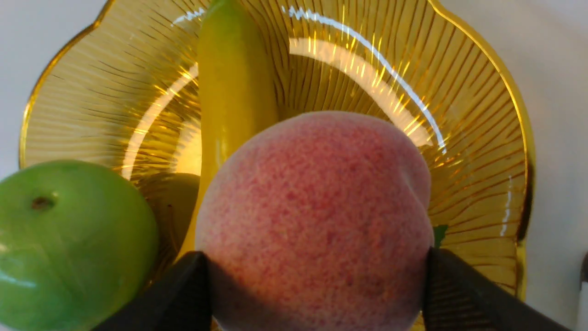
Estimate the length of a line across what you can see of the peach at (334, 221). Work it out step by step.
True size ≈ 6.2 cm
Endpoints: (197, 221), (429, 221)
Size in pixels = 429 − 197 = 232 px
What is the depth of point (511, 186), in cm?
16.1
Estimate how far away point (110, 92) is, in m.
0.22
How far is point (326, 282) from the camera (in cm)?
9.6
